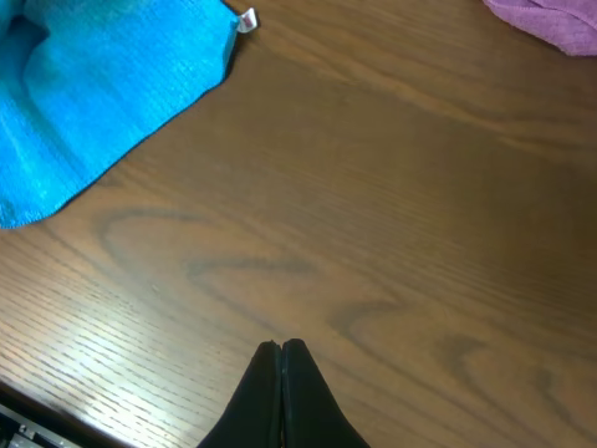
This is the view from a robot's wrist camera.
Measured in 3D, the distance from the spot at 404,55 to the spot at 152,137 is 26 centimetres.
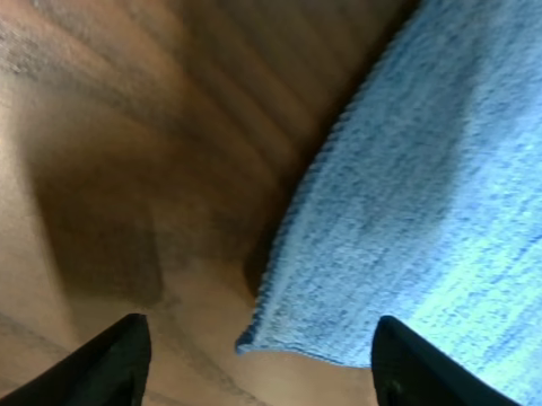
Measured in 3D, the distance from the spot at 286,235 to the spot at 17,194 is 7 centimetres.
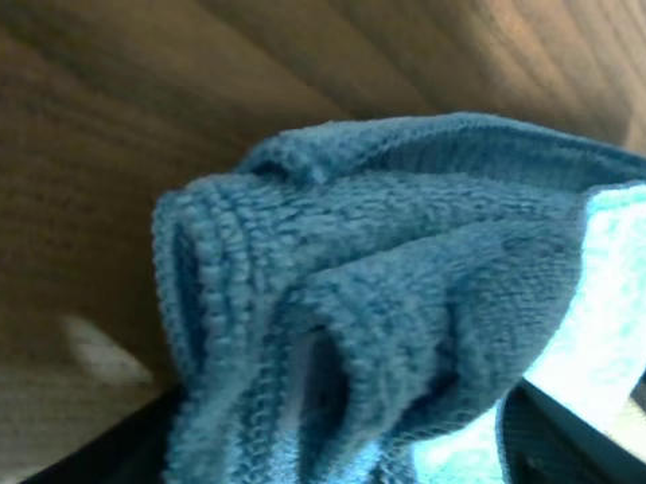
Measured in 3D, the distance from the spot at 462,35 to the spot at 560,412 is 9 centimetres.
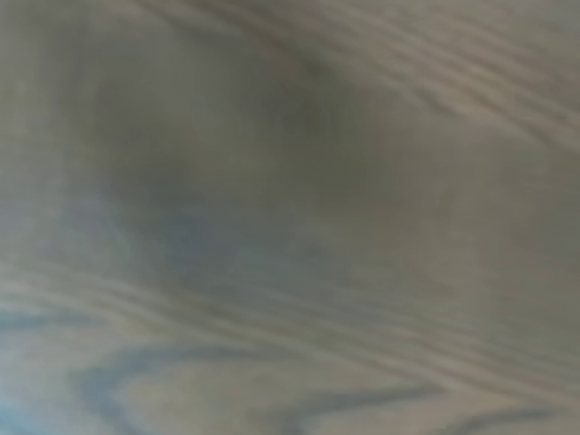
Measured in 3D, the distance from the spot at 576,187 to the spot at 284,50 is 23 centimetres.
